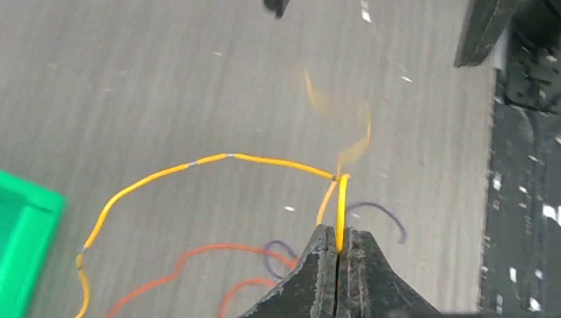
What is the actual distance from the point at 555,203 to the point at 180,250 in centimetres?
37.1

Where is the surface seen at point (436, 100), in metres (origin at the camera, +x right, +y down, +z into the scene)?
(0.165, -0.062, 0.529)

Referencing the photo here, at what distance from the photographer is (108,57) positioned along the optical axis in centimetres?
52.8

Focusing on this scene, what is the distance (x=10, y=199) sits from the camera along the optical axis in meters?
0.449

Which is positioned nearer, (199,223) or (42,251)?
(42,251)

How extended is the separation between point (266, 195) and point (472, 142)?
21.9cm

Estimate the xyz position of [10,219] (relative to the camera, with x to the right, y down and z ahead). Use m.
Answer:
(-0.226, 0.052, 0.470)

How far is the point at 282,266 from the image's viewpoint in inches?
18.35

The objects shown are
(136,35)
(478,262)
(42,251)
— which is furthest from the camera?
(136,35)

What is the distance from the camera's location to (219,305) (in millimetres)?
453

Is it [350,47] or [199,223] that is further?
[350,47]

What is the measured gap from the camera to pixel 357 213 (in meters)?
0.485

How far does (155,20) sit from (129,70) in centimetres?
6.1

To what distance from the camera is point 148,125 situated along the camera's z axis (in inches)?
19.93

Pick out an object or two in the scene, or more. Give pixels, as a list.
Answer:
- yellow cable [207, 160]

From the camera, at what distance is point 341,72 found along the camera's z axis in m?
0.534

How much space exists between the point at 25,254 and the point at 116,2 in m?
0.263

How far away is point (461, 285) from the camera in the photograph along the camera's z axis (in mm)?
465
